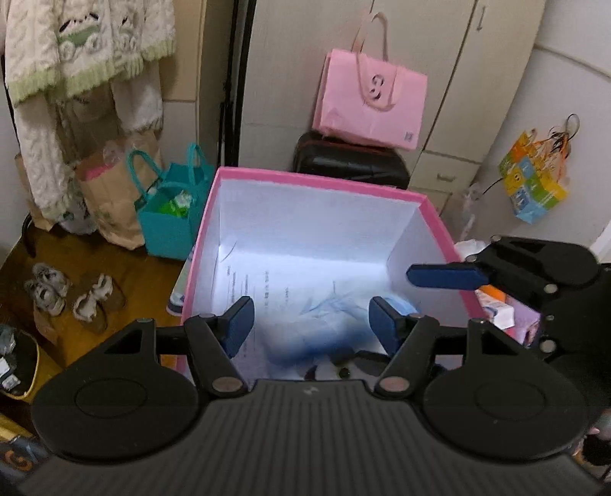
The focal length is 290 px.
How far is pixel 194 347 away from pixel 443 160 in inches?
48.66

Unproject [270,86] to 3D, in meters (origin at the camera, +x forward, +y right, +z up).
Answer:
(0.812, -0.122, 0.472)

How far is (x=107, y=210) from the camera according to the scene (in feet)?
2.437

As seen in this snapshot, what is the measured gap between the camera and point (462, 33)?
27.14 inches

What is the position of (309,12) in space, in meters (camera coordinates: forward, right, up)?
(0.646, 0.003, 0.655)

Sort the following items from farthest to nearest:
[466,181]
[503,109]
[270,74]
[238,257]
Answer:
[466,181]
[503,109]
[270,74]
[238,257]

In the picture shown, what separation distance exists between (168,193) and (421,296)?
86.1 centimetres

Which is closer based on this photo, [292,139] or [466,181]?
[292,139]

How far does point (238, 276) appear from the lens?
0.951 feet

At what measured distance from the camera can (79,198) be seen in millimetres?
758

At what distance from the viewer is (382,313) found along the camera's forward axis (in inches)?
5.08

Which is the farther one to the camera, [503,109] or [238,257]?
[503,109]

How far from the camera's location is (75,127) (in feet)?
2.686

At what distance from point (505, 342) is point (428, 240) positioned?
0.199 m

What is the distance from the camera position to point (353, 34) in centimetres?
70.7

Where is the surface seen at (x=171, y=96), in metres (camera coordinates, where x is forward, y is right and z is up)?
(0.883, -0.512, 0.519)

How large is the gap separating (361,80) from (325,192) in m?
0.650

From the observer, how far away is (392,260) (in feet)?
1.070

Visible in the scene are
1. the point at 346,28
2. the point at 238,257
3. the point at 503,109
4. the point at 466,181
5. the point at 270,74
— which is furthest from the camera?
the point at 466,181

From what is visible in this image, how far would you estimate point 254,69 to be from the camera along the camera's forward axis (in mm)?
763

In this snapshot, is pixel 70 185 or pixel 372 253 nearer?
pixel 372 253

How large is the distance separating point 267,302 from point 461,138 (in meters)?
1.099

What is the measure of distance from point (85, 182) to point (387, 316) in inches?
36.31
